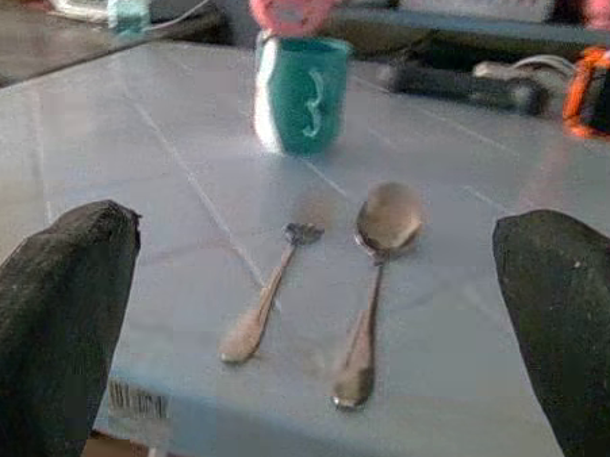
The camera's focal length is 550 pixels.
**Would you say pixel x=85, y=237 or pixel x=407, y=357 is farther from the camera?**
pixel x=407, y=357

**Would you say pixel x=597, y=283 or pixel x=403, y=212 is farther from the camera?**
pixel x=403, y=212

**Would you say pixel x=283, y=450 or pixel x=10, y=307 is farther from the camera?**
pixel x=283, y=450

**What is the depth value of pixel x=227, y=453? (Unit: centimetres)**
24.4 cm

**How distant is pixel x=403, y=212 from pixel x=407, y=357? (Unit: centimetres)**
12.0 cm

